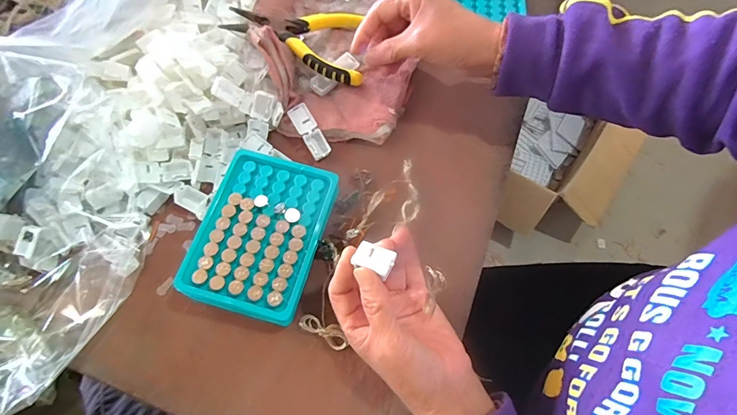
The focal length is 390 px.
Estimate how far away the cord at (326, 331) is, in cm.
32.6
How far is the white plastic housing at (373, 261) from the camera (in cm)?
27.0
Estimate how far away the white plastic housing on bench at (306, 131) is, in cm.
39.5
